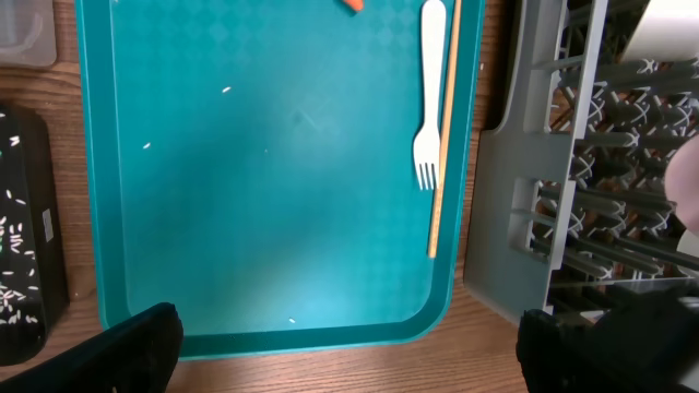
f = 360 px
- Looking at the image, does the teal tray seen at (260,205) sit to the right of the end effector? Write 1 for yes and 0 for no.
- 0
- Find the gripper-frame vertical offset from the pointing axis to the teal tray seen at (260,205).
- down: 66 mm
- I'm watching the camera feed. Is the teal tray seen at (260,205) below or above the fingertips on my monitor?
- above
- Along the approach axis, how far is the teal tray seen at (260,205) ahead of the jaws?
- about 196 mm
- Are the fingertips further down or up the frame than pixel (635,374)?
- up
